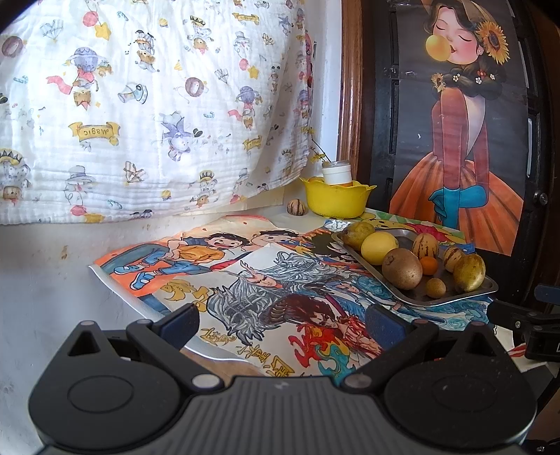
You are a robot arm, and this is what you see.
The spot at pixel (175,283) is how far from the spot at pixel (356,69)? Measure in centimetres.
86.3 cm.
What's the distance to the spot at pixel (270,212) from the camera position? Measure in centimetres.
68.1 cm.
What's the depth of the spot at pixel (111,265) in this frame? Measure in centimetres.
29.5 cm.
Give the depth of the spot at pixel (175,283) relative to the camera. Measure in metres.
0.255 m.
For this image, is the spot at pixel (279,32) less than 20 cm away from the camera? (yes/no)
No.
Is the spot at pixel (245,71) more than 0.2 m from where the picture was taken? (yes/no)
Yes.
